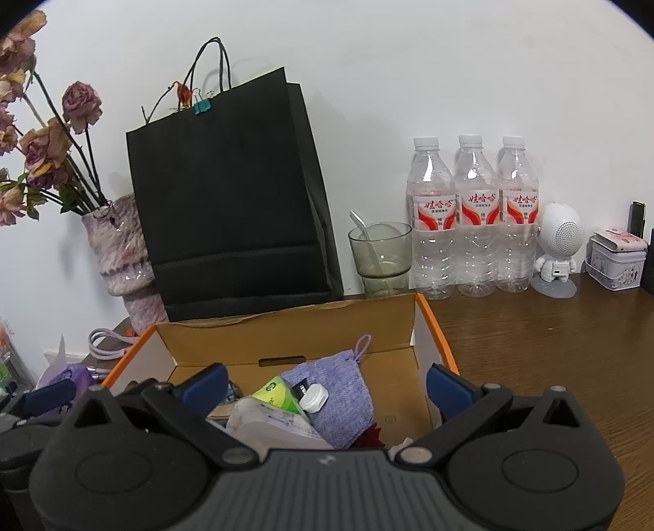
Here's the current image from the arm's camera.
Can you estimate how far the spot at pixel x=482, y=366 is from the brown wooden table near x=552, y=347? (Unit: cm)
Straight line: 10.0 centimeters.
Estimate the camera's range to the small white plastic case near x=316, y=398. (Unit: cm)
The small white plastic case near x=316, y=398 sits about 25.2 centimeters away.
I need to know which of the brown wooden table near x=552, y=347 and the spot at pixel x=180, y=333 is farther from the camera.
The spot at pixel x=180, y=333.
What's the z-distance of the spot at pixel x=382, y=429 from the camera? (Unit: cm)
About 25.4 centimeters.
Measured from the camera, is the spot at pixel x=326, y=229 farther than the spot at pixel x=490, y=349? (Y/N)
Y
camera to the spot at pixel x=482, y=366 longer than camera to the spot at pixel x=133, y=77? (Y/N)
N
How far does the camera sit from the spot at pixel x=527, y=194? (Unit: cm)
Roughly 33.0 centimeters.
